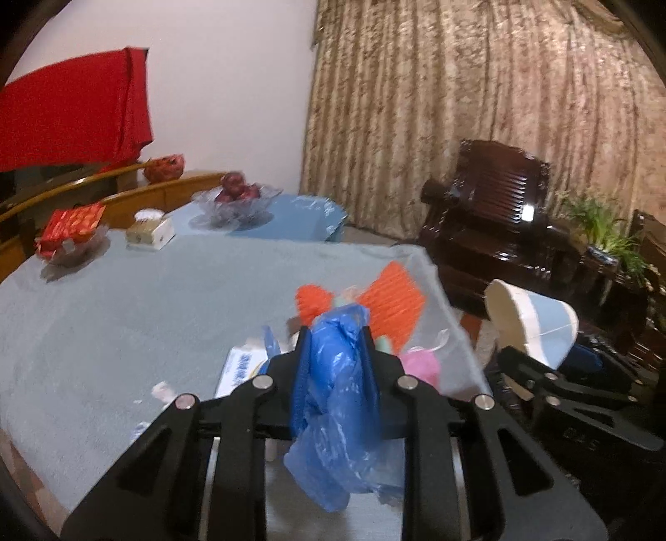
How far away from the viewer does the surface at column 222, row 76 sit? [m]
1.34 meters.
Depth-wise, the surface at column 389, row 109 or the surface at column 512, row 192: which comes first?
The surface at column 512, row 192.
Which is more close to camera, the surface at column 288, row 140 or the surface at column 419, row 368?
The surface at column 419, row 368.
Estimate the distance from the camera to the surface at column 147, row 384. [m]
0.20 meters.
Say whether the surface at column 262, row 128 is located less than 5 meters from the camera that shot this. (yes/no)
Yes.
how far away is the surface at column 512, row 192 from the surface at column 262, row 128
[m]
2.03 meters.
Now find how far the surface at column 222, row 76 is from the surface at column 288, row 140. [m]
0.97 meters.
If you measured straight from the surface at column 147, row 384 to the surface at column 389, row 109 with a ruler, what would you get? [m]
2.36 meters.
